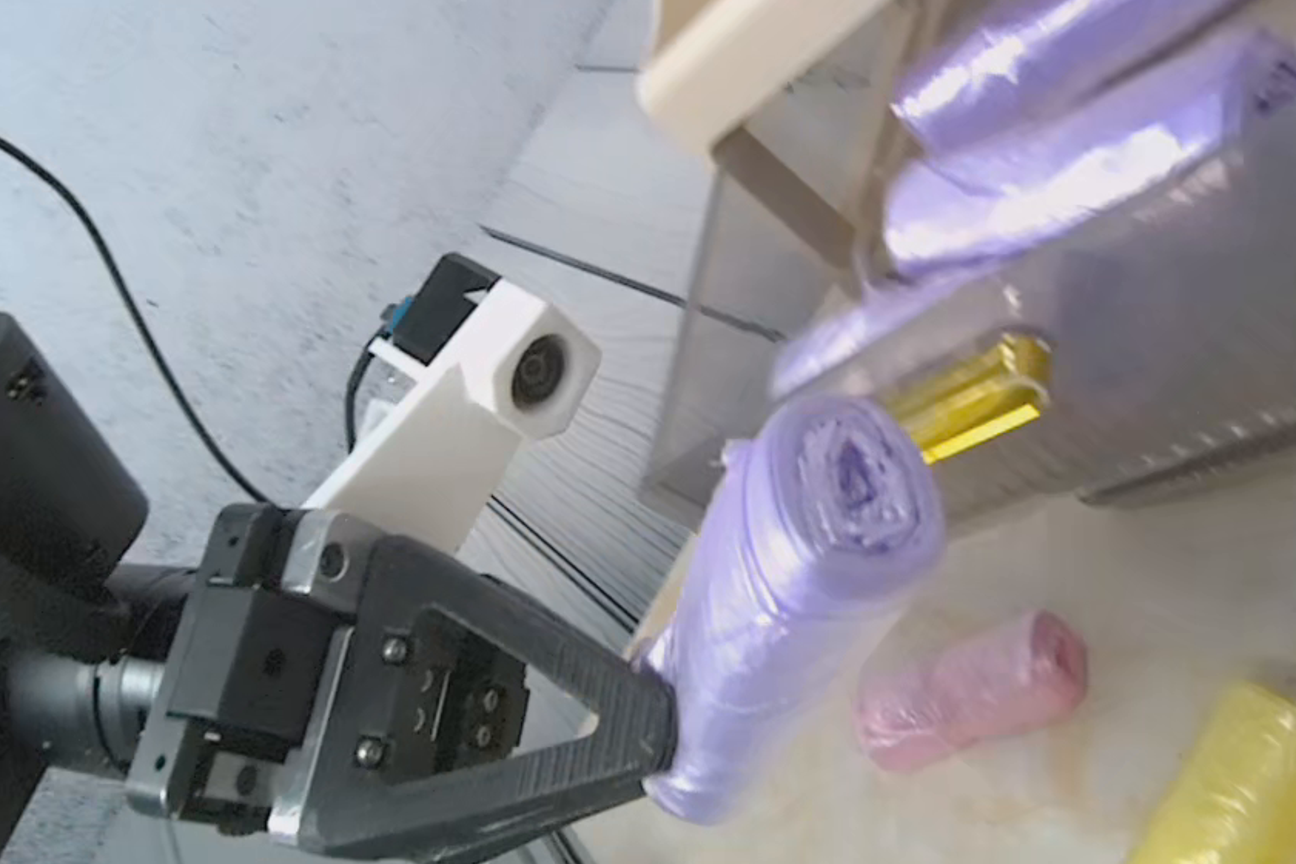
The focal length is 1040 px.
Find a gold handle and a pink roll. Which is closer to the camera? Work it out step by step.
Gold handle: pixel (966, 395), depth ~ 21.3 cm
Pink roll: pixel (976, 687), depth ~ 39.4 cm
Compare the depths: 21.3 < 39.4
Answer: gold handle
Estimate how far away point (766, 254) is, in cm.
34.0
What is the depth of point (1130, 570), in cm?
40.2
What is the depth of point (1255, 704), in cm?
30.9
